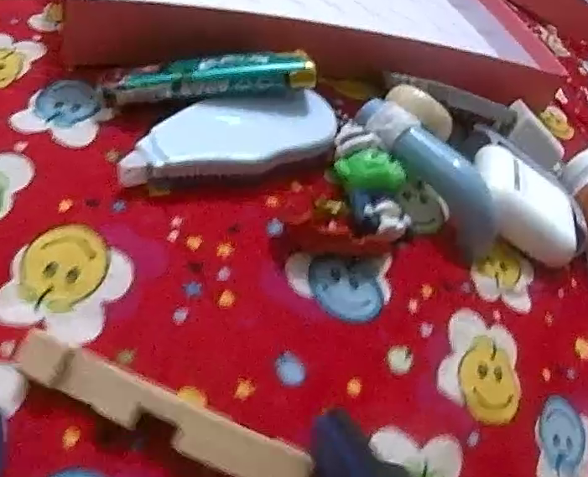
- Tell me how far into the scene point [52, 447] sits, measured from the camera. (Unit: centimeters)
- 10.7 cm.
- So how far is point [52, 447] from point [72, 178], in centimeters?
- 8.8 cm.
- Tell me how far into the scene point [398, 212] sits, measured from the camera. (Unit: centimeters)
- 17.8 cm.
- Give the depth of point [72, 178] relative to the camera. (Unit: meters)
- 0.156 m.
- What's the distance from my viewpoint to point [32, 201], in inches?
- 5.7 in.
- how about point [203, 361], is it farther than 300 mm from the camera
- No.
